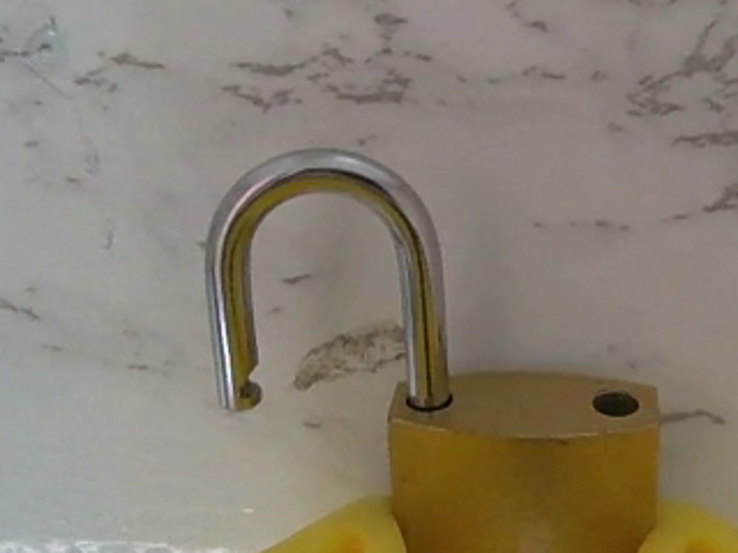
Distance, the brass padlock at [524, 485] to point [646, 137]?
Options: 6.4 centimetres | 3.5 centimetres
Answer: 3.5 centimetres
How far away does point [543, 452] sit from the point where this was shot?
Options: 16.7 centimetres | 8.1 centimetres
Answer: 8.1 centimetres
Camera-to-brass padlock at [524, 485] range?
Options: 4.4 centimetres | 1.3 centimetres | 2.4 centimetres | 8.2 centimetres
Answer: 8.2 centimetres
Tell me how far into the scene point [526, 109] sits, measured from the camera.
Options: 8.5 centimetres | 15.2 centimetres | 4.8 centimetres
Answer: 8.5 centimetres
